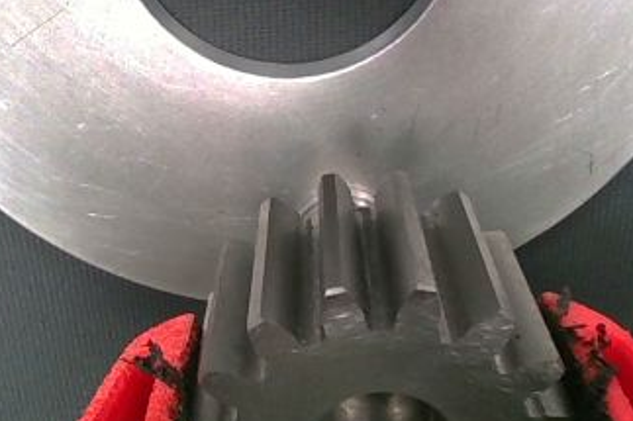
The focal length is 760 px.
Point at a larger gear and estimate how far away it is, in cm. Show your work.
Location: (381, 365)
Endpoints: (202, 350), (564, 395)
Span in pixels = √((564 − 202)² + (395 − 350)²) = 365 px
Physical span ≈ 3.8 cm
Depth = focal length × physical span ÷ span in pixels = 760 × 3.8 ÷ 365 = 7.9 cm
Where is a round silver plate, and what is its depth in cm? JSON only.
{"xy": [120, 136], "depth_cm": 12.0}
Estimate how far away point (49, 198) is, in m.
0.125
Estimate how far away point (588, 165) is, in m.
0.123
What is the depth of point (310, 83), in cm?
11.8
